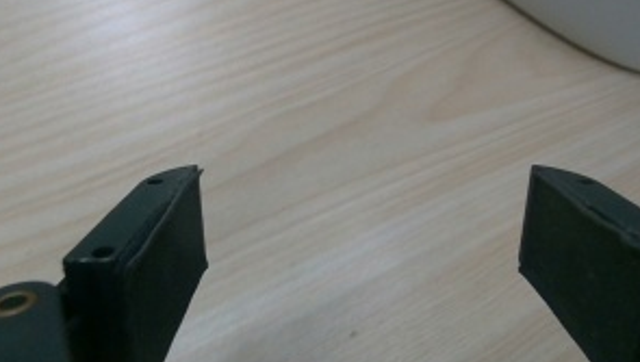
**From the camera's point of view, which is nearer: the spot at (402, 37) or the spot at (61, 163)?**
The spot at (61, 163).

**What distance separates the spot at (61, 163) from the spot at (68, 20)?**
0.081 metres.

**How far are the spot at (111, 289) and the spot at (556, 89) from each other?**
0.195 metres.

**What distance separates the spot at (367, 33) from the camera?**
0.214 metres.

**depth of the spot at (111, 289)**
0.066 metres.

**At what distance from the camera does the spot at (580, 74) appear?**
0.206 metres.

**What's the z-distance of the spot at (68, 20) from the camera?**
0.211 metres.

